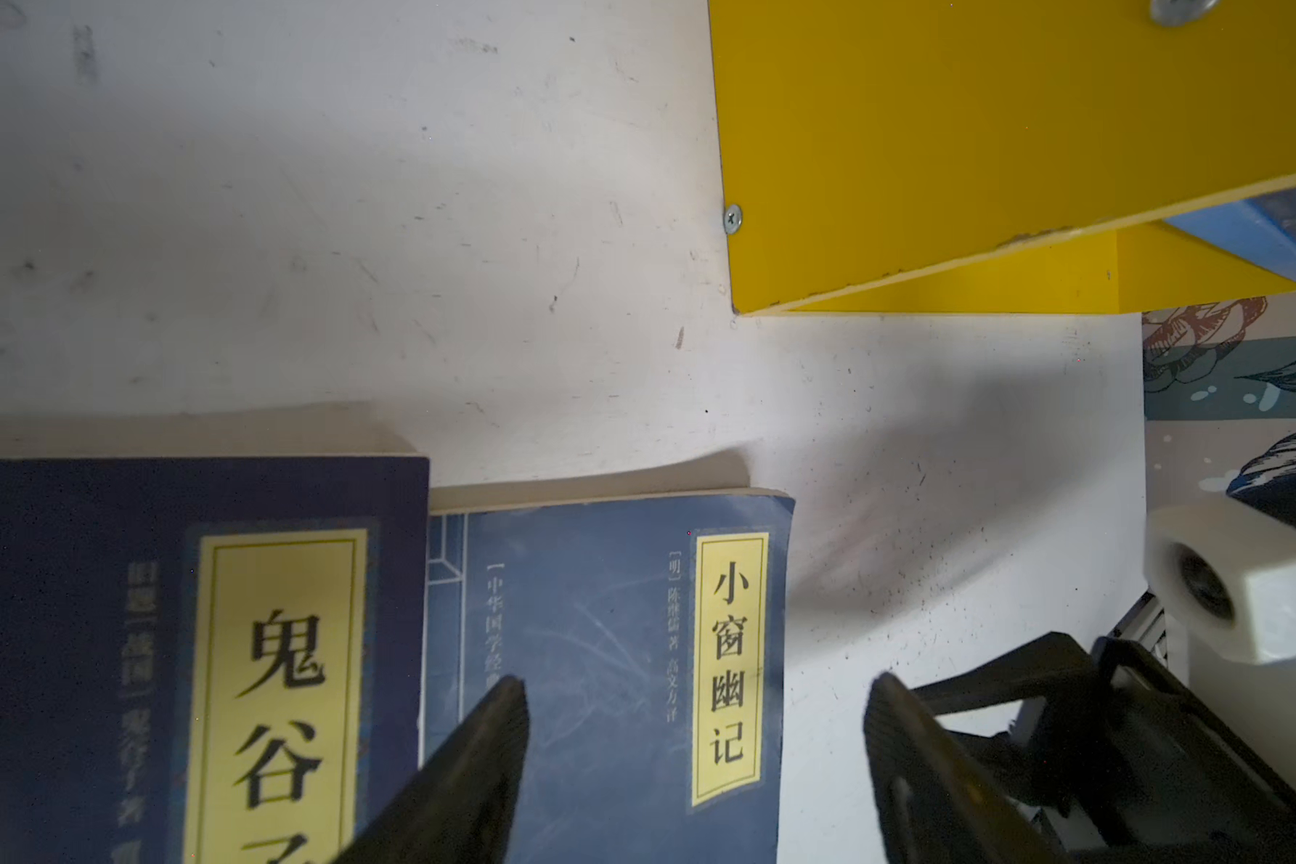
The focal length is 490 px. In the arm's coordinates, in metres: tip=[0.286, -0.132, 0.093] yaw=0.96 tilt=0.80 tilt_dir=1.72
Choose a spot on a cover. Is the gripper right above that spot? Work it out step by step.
Cover: at (621, 602)
Going straight down, the gripper lands at: (547, 602)
Offset right in the picture ~ 0.024 m
Offset up in the picture ~ -0.004 m
Picture right, in the arm's axes = (cos(yaw), sin(yaw)) = (cos(0.96), sin(0.96)) = (0.574, 0.819)
Picture up, in the arm's axes = (-sin(yaw), cos(yaw)) = (-0.819, 0.574)
Move = offset right * picture right + offset up * picture up = 0.024 * (0.574, 0.819) + (-0.004) * (-0.819, 0.574) = (0.017, 0.017) m
Target = tip + move = (0.286, -0.132) + (0.017, 0.017) = (0.303, -0.115) m
Distance to move = sqrt(0.017**2 + 0.017**2) = 0.024 m
Lined up (within 0.02 m)? 0.024 >= 0.02, so no
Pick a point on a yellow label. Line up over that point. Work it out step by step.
Yellow label: at (278, 653)
Going straight down, the gripper lands at: (547, 602)
Offset right in the picture ~ -0.065 m
Offset up in the picture ~ 0.004 m
Picture right, in the arm's axes = (cos(yaw), sin(yaw)) = (cos(0.96), sin(0.96)) = (0.574, 0.819)
Picture up, in the arm's axes = (-sin(yaw), cos(yaw)) = (-0.819, 0.574)
Move = offset right * picture right + offset up * picture up = -0.065 * (0.574, 0.819) + 0.004 * (-0.819, 0.574) = (-0.041, -0.051) m
Target = tip + move = (0.286, -0.132) + (-0.041, -0.051) = (0.245, -0.183) m
Distance to move = sqrt((-0.041)**2 + (-0.051)**2) = 0.065 m
Already lined up (within 0.02 m)? 0.065 >= 0.02, so no
